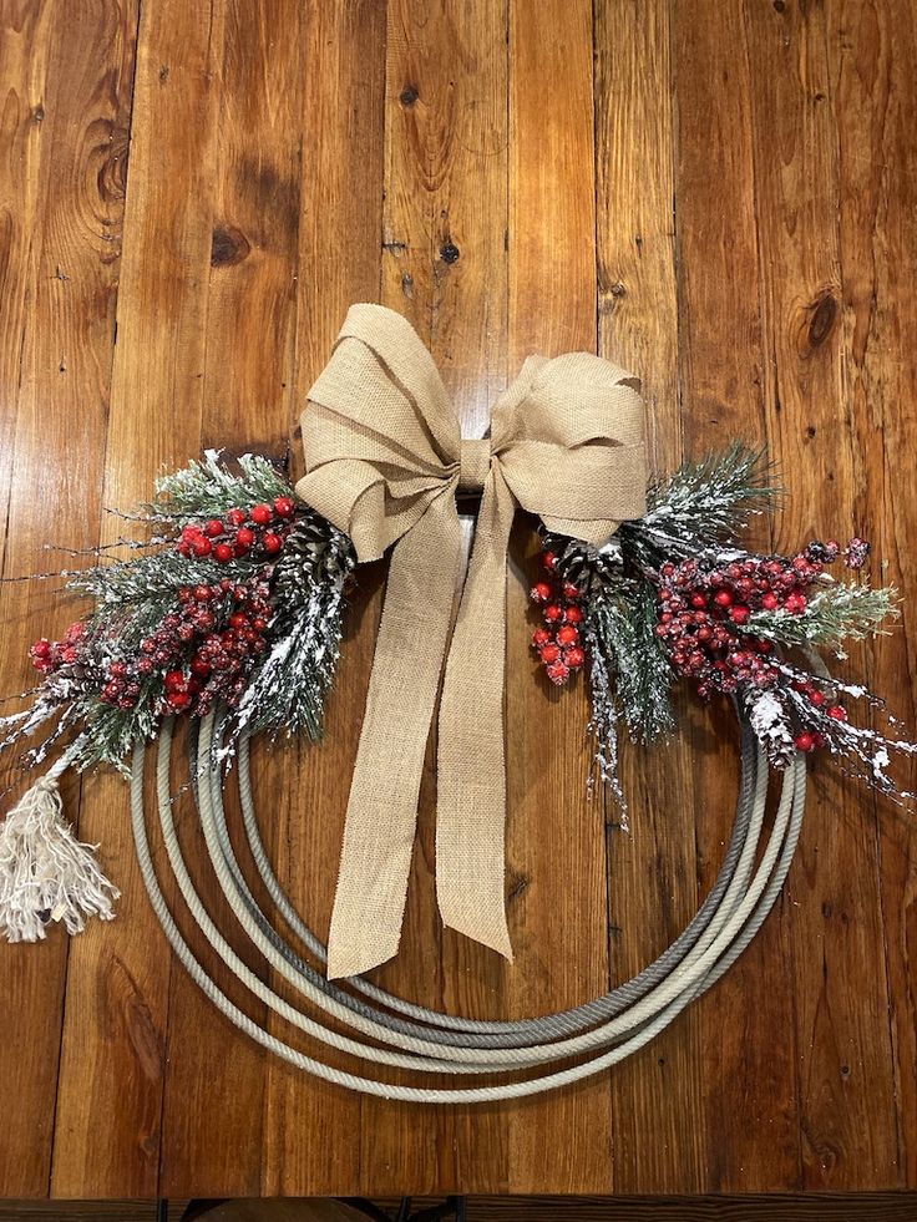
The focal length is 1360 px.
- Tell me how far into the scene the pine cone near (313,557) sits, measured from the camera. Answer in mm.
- 1039 millimetres
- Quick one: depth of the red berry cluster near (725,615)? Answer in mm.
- 1032 millimetres
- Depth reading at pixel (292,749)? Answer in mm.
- 1073 millimetres
